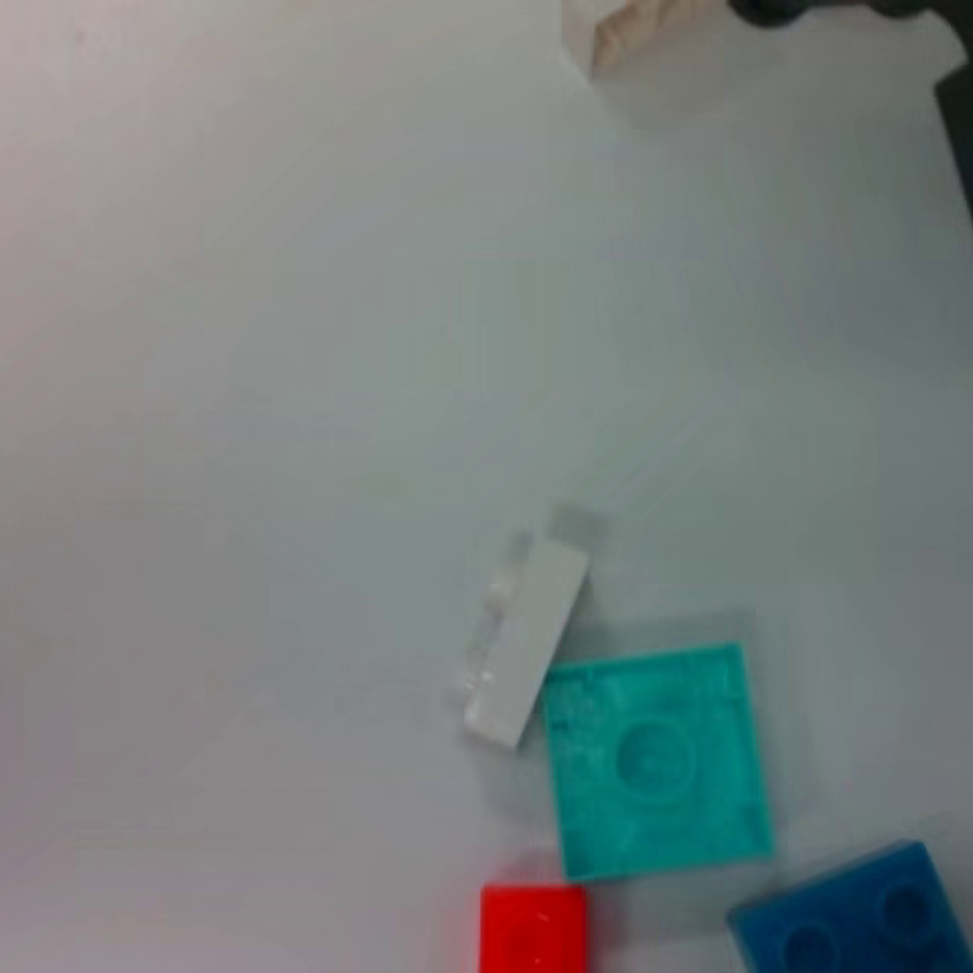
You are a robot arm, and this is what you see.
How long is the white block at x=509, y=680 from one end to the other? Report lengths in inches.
1.2 inches or so.

